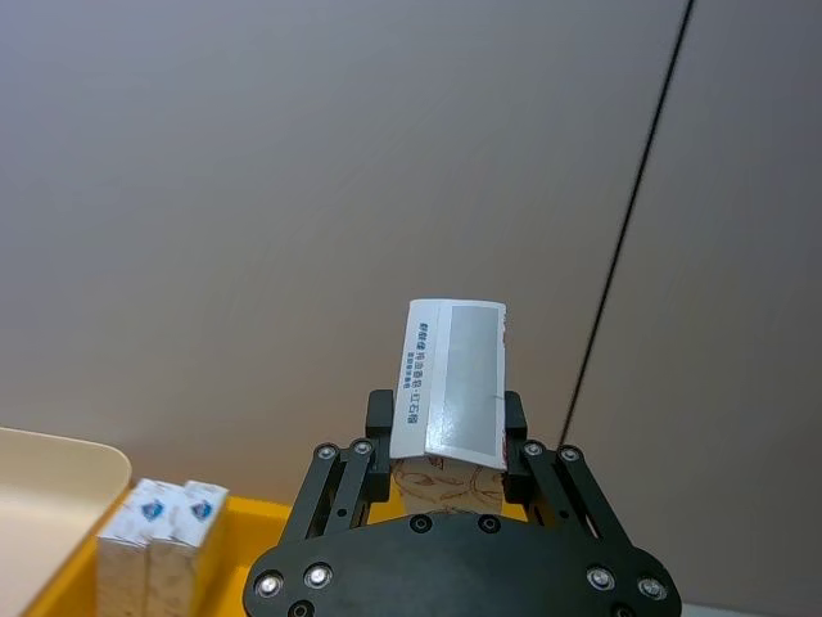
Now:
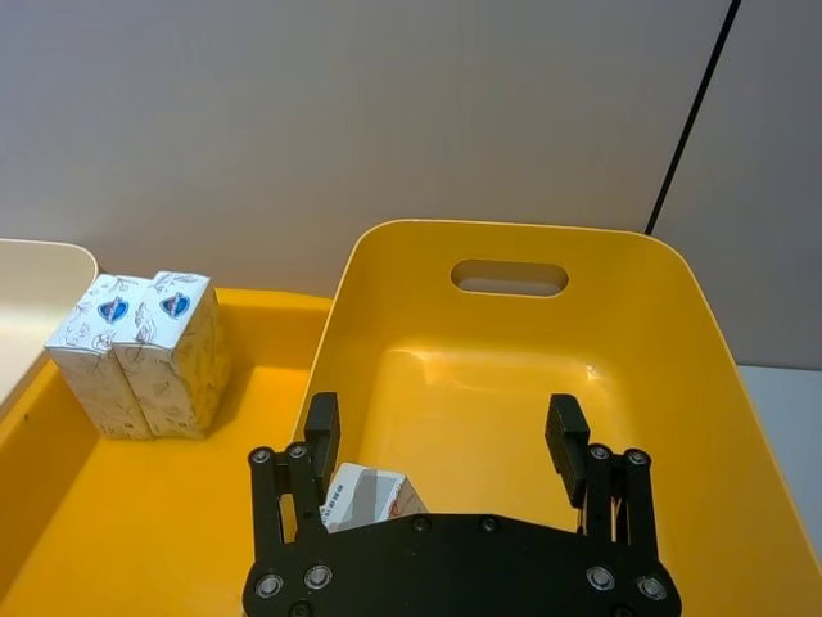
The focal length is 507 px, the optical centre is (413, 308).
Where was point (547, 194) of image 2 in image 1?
hidden
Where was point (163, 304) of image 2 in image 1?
[193, 508]
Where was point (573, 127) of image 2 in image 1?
hidden
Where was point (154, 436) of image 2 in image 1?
out of view
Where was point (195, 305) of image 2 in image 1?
[216, 511]
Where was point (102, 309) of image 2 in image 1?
[144, 508]
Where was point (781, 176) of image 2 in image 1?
[630, 455]
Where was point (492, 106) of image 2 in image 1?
hidden
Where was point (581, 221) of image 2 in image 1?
hidden
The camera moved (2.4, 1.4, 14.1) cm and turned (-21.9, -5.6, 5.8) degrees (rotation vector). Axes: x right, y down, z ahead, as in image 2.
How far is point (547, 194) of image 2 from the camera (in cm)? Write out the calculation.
Match in image 1: hidden, so can't triangulate
Depth by eye ≈ 30.8 cm
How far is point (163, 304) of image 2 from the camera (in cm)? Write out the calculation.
Match in image 1: (193, 508)
Lens distortion: small
With the camera's turn undone = (193, 508) rotated by (21.9, 5.6, -5.8) degrees = (273, 318)
Disparity in x = 273 − 163 = 110 px
Pixels from centre = 273 − 413 = -140 px
Depth = (focal length × move right − pixels from centre × move ahead) / disparity = (507 × 2.4 − (-140) × 14.1) / 110 = (1216.8 − (-1974)) / 110 = 3190.8 / 110 = 29.0 cm
